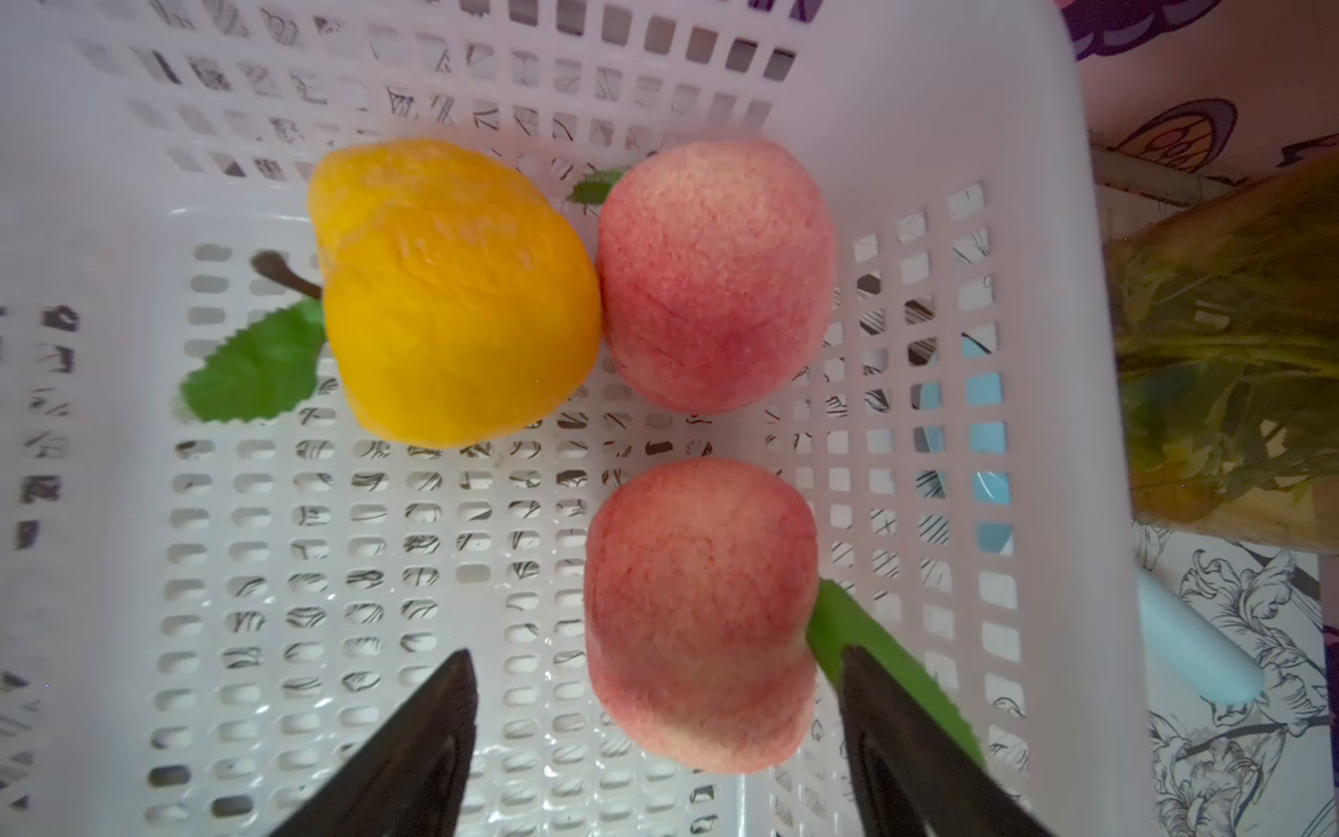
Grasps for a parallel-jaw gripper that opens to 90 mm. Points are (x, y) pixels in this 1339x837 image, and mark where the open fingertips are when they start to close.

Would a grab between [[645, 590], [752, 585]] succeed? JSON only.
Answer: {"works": false, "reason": "too_narrow"}

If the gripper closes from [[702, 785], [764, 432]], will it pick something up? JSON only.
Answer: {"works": true}

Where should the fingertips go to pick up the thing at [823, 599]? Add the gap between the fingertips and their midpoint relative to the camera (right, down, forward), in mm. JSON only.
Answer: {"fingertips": [[597, 757], [786, 451]], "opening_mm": 90, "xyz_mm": [11, 46, 128]}

